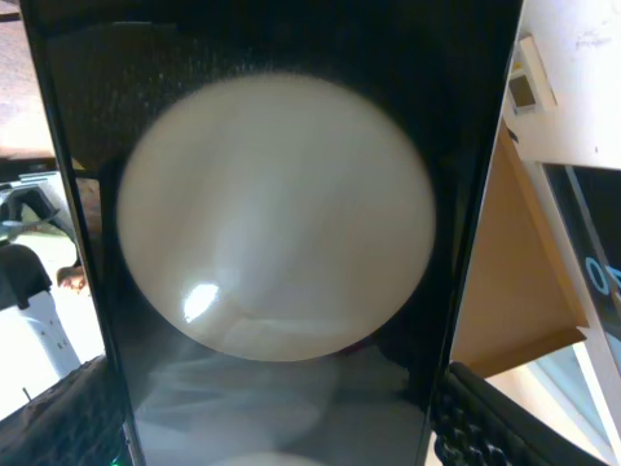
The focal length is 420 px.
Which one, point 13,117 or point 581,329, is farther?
point 581,329

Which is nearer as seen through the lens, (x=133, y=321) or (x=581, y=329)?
(x=133, y=321)

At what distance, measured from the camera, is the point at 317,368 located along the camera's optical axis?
90mm

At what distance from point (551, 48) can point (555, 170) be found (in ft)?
1.251

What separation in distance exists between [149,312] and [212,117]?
0.042m

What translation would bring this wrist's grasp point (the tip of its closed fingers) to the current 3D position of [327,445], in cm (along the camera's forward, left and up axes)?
(0.7, -1.1, -1.8)

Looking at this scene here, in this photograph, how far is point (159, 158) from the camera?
2.82 inches

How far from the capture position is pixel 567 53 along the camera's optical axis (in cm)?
61.4

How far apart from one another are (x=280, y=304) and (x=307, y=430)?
0.119 ft

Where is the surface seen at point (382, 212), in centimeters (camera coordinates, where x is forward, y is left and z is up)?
(7.7, -1.3, 0.4)

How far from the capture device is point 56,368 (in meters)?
0.460

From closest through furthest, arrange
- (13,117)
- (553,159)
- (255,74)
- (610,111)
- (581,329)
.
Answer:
(255,74) < (13,117) < (610,111) < (553,159) < (581,329)

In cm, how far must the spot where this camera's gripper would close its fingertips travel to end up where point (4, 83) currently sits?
37.6

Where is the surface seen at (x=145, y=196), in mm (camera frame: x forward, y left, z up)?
(74, 30, 7)

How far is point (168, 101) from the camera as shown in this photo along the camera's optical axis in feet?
0.224

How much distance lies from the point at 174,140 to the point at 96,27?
0.067 feet

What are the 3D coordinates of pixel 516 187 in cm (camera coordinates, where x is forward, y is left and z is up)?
(95.0, -45.4, 10.1)

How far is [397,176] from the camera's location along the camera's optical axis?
0.075 meters

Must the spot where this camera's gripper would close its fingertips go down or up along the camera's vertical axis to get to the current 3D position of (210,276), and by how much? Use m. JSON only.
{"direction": "up", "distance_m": 0.026}

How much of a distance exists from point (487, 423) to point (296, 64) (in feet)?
0.225

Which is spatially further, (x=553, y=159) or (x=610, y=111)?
(x=553, y=159)

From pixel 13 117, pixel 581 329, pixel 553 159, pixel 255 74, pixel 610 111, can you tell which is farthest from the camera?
pixel 581 329

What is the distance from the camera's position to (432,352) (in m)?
0.090

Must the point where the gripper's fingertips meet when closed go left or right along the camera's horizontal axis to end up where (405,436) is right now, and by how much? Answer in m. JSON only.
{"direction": "right", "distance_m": 0.029}

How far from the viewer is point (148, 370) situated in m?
0.089

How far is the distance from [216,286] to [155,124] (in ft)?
0.105

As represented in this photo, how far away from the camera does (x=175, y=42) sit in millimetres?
64
